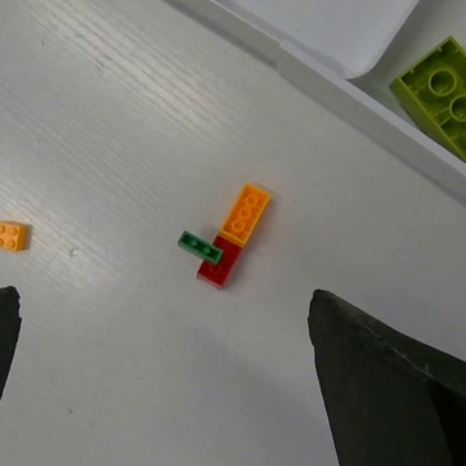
Horizontal move in the image needed to bring the small orange brick seen at 10,234 to the white tray seen at 337,8: right.
The orange curved lego seen at 240,224 is offset from the small orange brick seen at 10,234, in the camera's directions, by 0.135 meters to the right, 0.005 meters up and 0.029 meters back.
Toward the white tray seen at 337,8, the orange curved lego seen at 240,224 must move in the image in this vertical direction: up.
